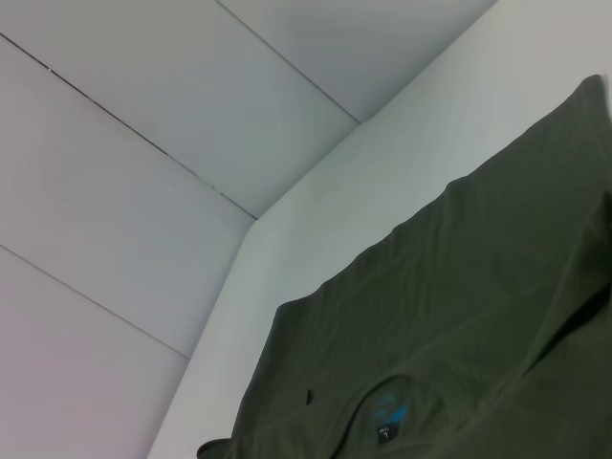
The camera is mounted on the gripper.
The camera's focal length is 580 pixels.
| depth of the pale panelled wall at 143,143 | 122.8 cm |
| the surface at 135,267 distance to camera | 111.2 cm |
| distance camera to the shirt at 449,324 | 48.3 cm |
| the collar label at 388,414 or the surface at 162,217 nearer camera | The collar label at 388,414 |
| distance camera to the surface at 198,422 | 84.6 cm |
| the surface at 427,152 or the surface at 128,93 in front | The surface at 427,152 |
